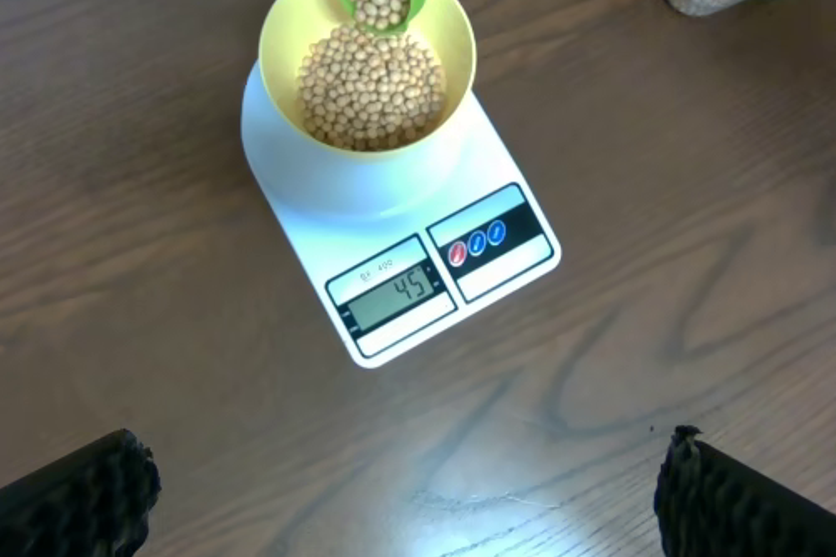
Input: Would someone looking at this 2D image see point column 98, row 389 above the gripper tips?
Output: Yes.
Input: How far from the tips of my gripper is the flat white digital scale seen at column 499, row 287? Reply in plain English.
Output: Measured from the fingertips, the flat white digital scale seen at column 499, row 287 is 0.259 metres away.
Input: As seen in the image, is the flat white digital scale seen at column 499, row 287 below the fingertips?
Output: No.
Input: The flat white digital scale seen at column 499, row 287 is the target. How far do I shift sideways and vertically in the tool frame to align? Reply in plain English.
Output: The alignment correction needed for the flat white digital scale seen at column 499, row 287 in the end effector's frame is 0.056 metres to the right and 0.085 metres down.
